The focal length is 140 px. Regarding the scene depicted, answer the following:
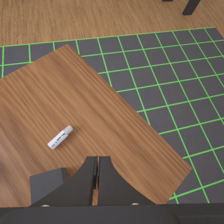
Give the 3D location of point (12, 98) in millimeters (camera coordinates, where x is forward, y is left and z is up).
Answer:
(286, 206, 28)

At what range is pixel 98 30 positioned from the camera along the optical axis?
62.88 inches

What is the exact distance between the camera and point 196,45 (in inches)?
16.01

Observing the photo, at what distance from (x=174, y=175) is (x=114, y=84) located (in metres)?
0.23

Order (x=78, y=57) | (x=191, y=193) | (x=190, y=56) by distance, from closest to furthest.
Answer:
(x=191, y=193)
(x=78, y=57)
(x=190, y=56)

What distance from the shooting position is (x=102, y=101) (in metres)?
0.30

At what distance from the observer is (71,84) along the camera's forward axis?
0.31 m

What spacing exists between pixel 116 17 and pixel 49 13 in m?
0.79

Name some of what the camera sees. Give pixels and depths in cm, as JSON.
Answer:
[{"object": "block", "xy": [46, 183], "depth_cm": 19.9}, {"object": "battery", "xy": [60, 137], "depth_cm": 25.4}]

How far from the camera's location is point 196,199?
252 millimetres

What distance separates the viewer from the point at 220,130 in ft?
1.02

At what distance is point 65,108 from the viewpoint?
29.0 centimetres

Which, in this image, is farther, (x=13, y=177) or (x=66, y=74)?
(x=66, y=74)

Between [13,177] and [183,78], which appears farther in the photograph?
[183,78]

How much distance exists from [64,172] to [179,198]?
20.8 cm

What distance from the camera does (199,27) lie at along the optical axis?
1809 mm

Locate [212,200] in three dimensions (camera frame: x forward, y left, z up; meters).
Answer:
(0.254, -0.184, -0.162)

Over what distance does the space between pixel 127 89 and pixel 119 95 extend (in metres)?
0.03
